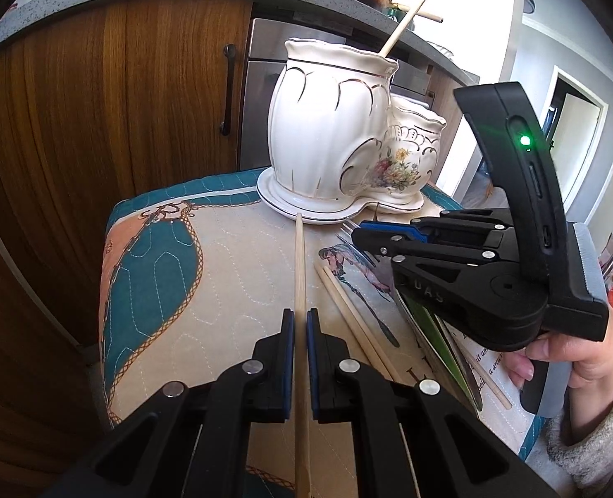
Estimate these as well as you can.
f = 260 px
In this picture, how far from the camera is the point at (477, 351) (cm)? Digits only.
15.5
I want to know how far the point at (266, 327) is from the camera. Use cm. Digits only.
14.7
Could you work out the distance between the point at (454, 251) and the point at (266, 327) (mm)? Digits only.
116
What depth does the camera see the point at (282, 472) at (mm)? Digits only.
86
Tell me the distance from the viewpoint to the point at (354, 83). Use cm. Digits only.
13.6
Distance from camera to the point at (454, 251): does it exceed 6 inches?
no
